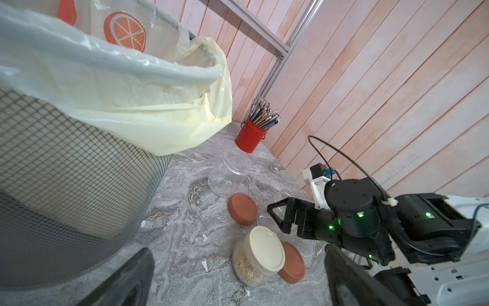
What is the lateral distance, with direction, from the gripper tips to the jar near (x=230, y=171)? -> Left 23 millimeters.
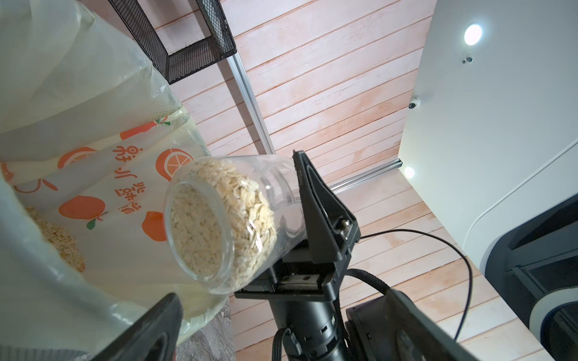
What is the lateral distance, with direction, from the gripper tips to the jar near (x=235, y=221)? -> Left 25 millimeters.
